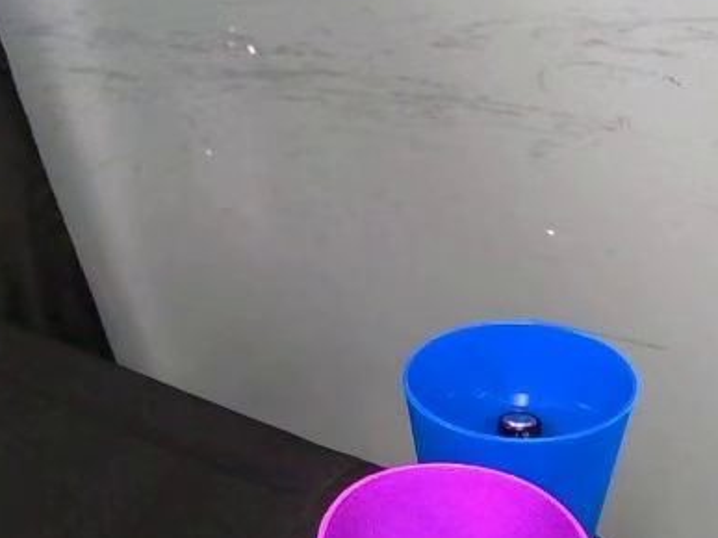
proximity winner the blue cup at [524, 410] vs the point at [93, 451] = The blue cup at [524, 410]
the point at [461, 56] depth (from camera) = 612 mm
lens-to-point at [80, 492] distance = 426 mm
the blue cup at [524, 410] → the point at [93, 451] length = 329 mm
